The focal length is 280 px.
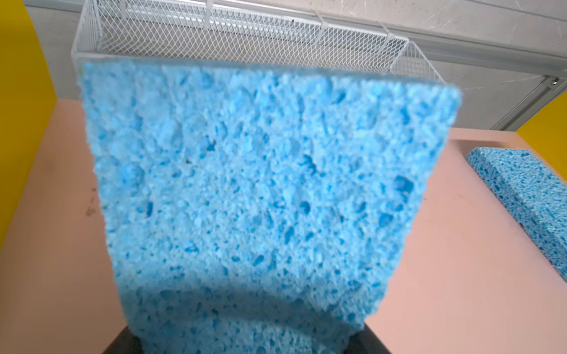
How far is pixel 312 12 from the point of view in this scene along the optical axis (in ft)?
1.25

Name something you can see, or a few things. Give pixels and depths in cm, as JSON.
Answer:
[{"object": "light blue sponge", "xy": [257, 194], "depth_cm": 5.9}]

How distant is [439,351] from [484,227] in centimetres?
11.7

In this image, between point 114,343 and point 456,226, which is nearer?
point 114,343

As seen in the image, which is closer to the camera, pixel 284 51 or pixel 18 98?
pixel 18 98

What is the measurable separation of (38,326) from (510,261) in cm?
30.0

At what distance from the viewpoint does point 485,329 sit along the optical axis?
192 millimetres

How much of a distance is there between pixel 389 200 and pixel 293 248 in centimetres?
2.3

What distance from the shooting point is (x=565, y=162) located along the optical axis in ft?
1.12

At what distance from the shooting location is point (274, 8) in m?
0.36

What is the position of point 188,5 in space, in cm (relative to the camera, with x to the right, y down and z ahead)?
(-10.9, -18.3, 30.1)

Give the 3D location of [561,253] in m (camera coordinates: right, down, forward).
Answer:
(0.205, 0.053, 0.245)

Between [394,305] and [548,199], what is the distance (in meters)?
0.20

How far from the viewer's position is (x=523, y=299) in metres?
0.22

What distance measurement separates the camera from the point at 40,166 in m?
0.15

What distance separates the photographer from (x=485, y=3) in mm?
468

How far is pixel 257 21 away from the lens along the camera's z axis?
0.34m
